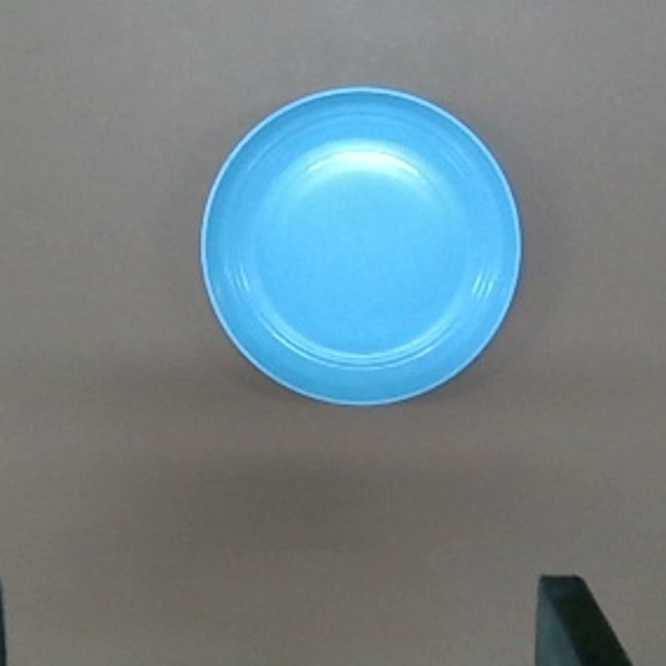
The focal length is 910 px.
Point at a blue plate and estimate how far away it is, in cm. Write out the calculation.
Location: (363, 248)
Edges: (199, 247), (519, 247)
Apparent size = 519 − 199 = 320 px
True size ≈ 19.8 cm
Depth = focal length × true size ÷ apparent size = 910 × 19.8 ÷ 320 = 56.3 cm
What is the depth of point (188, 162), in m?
0.582
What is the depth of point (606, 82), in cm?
57.1
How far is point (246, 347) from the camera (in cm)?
57.0
